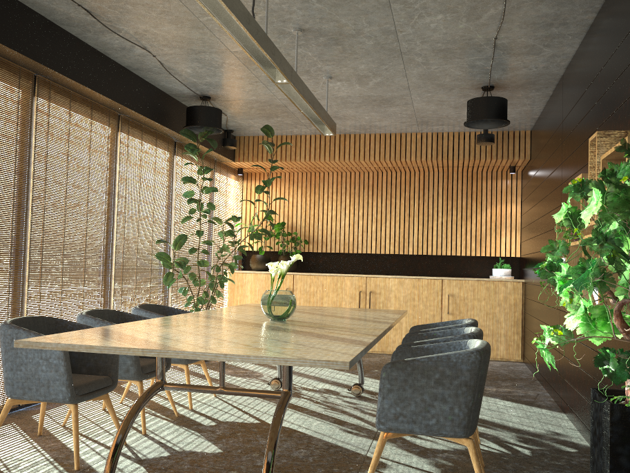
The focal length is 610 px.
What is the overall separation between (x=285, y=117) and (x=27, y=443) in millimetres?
5592

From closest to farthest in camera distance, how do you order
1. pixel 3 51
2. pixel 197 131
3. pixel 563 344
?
pixel 563 344 → pixel 3 51 → pixel 197 131

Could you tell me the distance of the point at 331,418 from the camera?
556cm

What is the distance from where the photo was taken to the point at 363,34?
5.60 m

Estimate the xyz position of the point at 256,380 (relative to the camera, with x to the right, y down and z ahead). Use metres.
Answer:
(-0.70, 1.72, 7.26)

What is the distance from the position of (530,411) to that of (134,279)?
4.72m

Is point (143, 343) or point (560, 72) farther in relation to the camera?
point (560, 72)

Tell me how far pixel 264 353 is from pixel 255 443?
1944mm

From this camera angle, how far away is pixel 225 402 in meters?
6.04

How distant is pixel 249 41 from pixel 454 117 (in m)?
4.95

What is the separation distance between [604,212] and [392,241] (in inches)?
347

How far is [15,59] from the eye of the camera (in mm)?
5248

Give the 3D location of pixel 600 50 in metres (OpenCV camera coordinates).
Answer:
(2.26, -1.47, 4.86)

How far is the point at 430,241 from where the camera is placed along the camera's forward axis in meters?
10.5

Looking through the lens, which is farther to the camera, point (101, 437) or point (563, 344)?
point (101, 437)

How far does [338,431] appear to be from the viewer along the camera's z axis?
5097 mm

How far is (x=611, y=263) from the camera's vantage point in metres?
1.69

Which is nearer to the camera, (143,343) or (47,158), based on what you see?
(143,343)

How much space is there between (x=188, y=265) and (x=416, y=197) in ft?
13.4

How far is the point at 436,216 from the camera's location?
10463mm

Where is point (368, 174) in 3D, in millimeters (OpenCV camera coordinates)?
(932, -1090, 10757)

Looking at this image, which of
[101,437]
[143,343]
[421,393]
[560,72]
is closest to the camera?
[143,343]

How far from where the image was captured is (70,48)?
5.75 m
